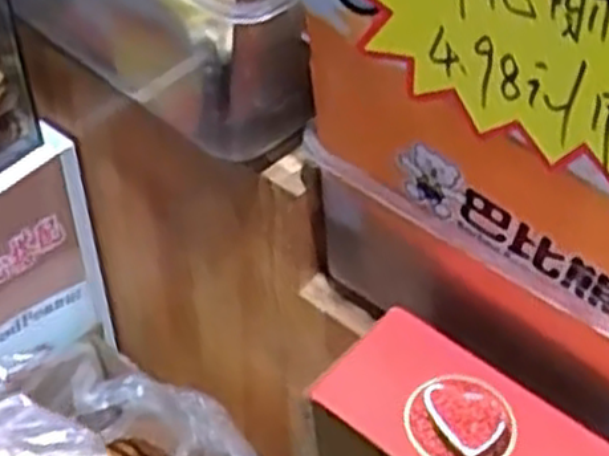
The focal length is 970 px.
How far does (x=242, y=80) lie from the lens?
55.6 centimetres

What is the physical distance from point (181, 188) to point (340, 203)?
0.14 m

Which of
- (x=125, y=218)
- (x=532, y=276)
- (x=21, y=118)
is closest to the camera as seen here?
(x=532, y=276)

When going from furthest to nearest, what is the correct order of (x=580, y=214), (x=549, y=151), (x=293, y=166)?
(x=293, y=166) → (x=580, y=214) → (x=549, y=151)

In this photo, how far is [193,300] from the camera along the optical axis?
81.9cm

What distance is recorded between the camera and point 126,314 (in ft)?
2.98

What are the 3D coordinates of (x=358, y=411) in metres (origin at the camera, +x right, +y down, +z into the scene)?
(0.030, 0.102, 0.547)

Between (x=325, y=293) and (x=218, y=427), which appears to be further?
(x=218, y=427)

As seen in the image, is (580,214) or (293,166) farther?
(293,166)

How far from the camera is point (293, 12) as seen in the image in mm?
516

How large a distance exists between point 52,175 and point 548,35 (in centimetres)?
49.9

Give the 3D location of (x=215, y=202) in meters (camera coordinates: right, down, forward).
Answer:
(-0.063, -0.018, 0.685)

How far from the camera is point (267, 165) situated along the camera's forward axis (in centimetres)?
63.3

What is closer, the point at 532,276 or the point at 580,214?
the point at 580,214

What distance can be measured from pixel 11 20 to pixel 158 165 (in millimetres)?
164

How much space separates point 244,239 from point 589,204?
291 mm

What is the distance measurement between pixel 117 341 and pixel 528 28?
24.76 inches

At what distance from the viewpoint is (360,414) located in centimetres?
54.6

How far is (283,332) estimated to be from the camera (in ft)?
2.44

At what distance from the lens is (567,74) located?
1.277ft

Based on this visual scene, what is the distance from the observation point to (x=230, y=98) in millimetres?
568

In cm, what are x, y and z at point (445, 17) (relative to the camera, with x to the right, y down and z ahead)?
(6.0, -9.0, 41.2)

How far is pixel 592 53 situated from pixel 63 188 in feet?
1.72
